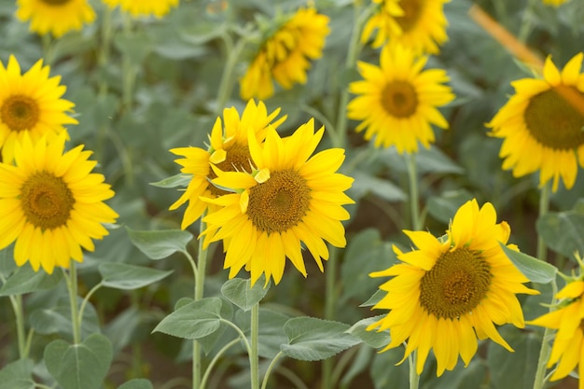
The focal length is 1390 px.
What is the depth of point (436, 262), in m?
1.332
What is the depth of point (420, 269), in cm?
132.0
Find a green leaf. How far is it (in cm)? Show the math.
Position in the image: (316, 339)
Opposite edges: (281, 346), (360, 340)
Apparent span = √((360 − 281)² + (346 − 340)²) = 79 px
True span ≈ 8.2 cm
Distance = focal length × true span / apparent span = 1390 × 8.2 / 79 = 144.3 cm
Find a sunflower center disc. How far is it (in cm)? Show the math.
Position in the image: (455, 284)
Opposite edges: (426, 311), (483, 258)
Apparent span = √((483 − 426)² + (311 − 258)²) = 78 px
True span ≈ 7.5 cm
Distance = focal length × true span / apparent span = 1390 × 7.5 / 78 = 133.7 cm
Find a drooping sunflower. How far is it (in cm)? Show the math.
Position in the image: (451, 289)
Opposite edges: (405, 358), (504, 222)
Apparent span = √((504 − 405)² + (358 − 222)²) = 168 px
True span ≈ 16.3 cm
Distance = focal length × true span / apparent span = 1390 × 16.3 / 168 = 134.9 cm
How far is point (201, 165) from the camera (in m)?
1.398
